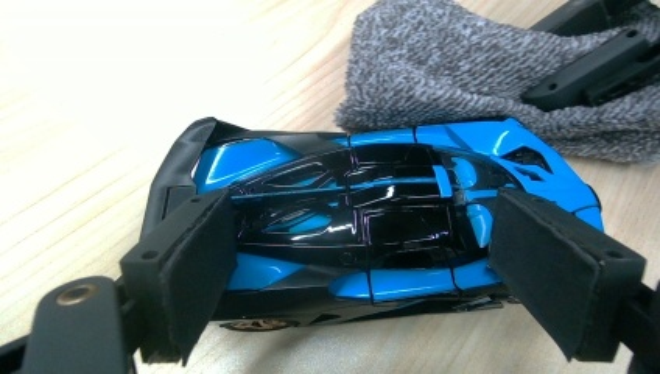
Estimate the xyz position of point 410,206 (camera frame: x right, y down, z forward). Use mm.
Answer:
(25, 6, 105)

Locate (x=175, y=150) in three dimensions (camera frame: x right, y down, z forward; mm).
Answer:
(-47, -11, 103)

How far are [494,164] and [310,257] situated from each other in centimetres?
7.1

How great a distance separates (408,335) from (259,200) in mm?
68

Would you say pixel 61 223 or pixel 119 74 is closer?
pixel 61 223

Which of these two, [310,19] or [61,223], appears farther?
[310,19]

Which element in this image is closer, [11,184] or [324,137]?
[324,137]

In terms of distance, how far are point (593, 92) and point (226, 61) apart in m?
0.174

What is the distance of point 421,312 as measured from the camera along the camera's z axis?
11.0 centimetres

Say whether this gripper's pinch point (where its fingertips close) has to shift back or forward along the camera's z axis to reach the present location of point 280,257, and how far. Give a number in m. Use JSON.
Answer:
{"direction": "back", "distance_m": 0.021}

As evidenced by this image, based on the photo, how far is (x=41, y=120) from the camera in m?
0.167

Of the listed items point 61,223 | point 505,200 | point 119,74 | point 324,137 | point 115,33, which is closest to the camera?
point 505,200

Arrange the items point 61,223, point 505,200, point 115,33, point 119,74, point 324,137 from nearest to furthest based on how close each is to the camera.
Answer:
point 505,200 < point 324,137 < point 61,223 < point 119,74 < point 115,33

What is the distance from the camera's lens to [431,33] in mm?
133

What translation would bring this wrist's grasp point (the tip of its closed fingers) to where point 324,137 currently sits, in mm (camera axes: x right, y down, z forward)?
(-12, -24, 0)

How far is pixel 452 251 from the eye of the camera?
0.102 m

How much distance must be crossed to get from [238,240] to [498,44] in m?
0.119

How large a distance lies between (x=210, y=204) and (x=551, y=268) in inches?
2.95

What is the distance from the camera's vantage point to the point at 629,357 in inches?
3.86

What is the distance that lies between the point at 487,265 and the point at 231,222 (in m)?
0.072

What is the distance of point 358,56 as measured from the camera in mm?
137

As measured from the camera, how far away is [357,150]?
11.7cm

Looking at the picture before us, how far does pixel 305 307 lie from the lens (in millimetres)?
96

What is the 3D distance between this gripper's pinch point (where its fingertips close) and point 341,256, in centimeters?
2.0

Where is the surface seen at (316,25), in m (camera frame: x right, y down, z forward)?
(-0.008, -0.100, 0.208)

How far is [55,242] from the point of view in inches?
5.22

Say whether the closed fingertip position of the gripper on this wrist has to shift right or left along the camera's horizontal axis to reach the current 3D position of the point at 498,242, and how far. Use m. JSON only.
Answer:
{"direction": "right", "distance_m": 0.033}
